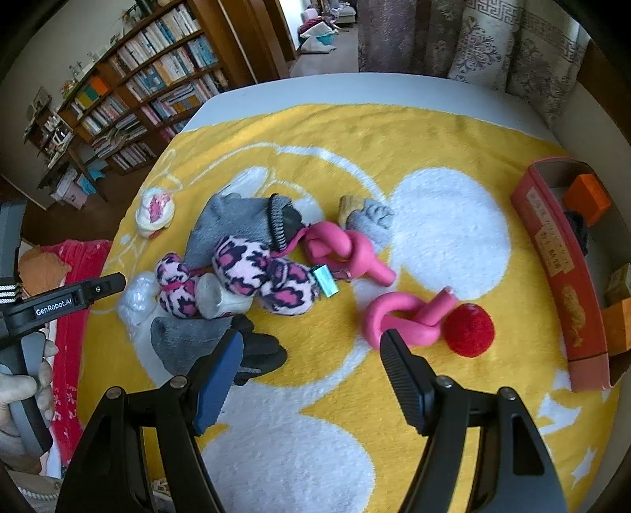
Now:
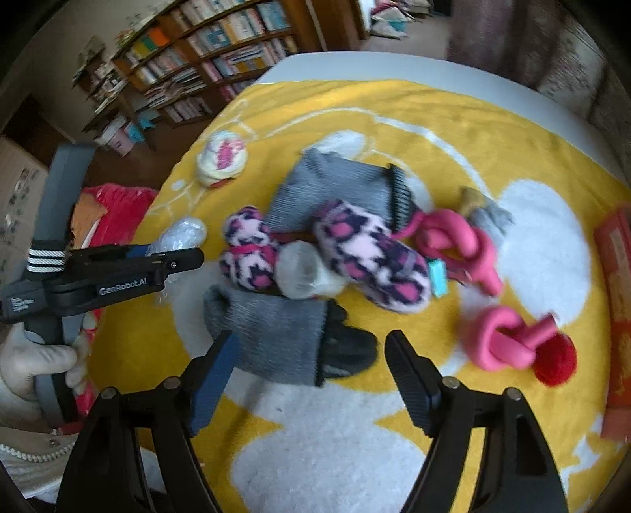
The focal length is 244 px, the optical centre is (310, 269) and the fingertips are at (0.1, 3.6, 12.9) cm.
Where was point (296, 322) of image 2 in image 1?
[210, 335]
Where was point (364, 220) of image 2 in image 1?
[244, 249]
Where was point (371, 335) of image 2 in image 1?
[274, 337]
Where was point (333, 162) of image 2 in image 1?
[229, 203]
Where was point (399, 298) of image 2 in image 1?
[283, 304]
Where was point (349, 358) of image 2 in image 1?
[257, 358]
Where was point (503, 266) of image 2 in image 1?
[398, 256]
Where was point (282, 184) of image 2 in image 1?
[192, 230]
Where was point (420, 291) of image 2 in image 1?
[300, 295]
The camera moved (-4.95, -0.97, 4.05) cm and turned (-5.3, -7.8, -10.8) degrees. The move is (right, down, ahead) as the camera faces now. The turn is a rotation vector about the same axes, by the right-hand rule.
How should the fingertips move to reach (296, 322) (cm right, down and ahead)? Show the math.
Same point in image 1: (210, 335)
Lens distortion: too large to triangulate
Depth ≈ 13.9 cm
Right of the camera = (x − centre x) × depth ÷ focal length = (296 − 310) × 13.9 ÷ 244 = -0.8 cm
Down from the camera = (y − centre y) × depth ÷ focal length = (322 − 269) × 13.9 ÷ 244 = 3.0 cm
From the fingertips = (right, down, depth) − fingertips = (-0.8, 3.0, 13.9) − (0.1, 3.6, 12.9) = (-0.9, -0.6, 1.0) cm
Is that point where the fingertips would close? maybe
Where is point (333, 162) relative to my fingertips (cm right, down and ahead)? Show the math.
Same point in image 1: (229, 203)
Lens distortion: too large to triangulate
Depth ≈ 17.3 cm
Right of the camera ≈ 1.7 cm
Down from the camera ≈ -8.2 cm
From the fingertips = (right, down, depth) − fingertips = (1.7, -8.2, 17.3) − (0.1, 3.6, 12.9) = (1.6, -11.8, 4.4) cm
Is that point where the fingertips would close? no
